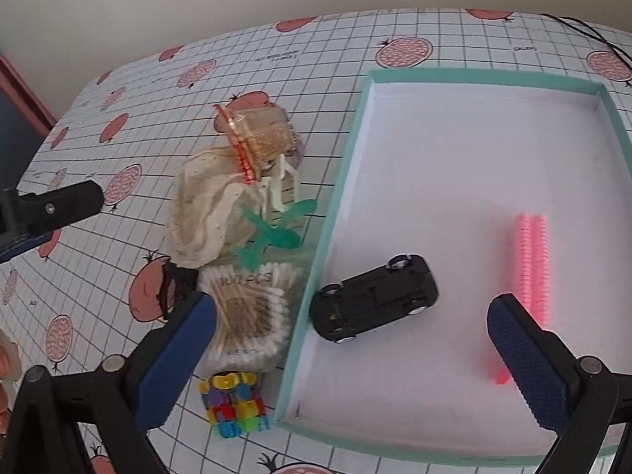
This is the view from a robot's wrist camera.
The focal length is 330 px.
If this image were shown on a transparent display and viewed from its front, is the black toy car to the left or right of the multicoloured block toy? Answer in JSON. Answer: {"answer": "right"}
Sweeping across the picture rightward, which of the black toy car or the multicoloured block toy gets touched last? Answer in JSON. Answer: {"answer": "the black toy car"}
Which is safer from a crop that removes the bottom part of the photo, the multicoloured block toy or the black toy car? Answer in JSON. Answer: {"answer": "the black toy car"}
